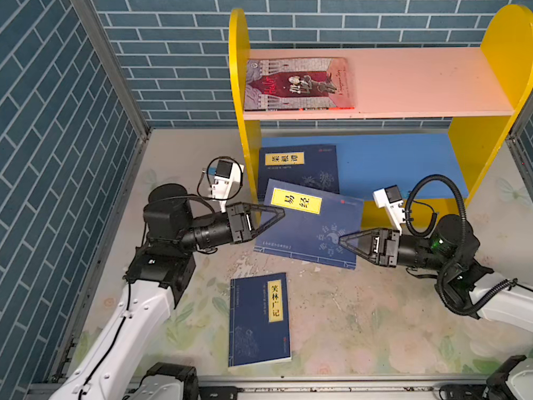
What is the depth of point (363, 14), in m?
0.99
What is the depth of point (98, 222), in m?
1.04
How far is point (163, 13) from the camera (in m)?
0.99
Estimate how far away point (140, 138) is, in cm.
129.1
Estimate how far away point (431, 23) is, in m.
1.01
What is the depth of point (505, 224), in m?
1.03
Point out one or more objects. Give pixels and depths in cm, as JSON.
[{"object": "Hamlet picture book", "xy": [284, 84], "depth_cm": 73.8}]
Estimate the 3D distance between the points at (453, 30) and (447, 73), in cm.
33.0
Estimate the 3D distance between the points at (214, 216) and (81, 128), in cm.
53.4
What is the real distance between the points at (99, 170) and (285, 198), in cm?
61.5
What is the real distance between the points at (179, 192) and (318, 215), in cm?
25.2
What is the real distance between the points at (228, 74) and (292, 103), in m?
0.13
